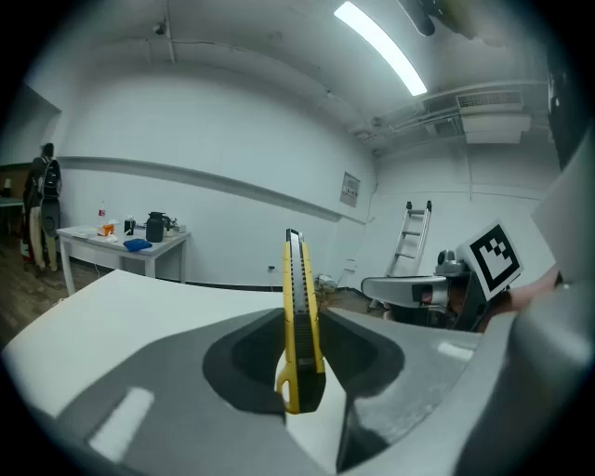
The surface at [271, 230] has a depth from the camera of 1.84 meters.
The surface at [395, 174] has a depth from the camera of 2.10 meters.
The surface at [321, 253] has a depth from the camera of 2.26 meters.
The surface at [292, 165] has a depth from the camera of 1.72 meters.
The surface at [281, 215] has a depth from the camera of 1.86 meters.
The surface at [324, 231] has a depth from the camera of 2.24 meters.
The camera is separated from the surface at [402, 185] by 1.98 meters.
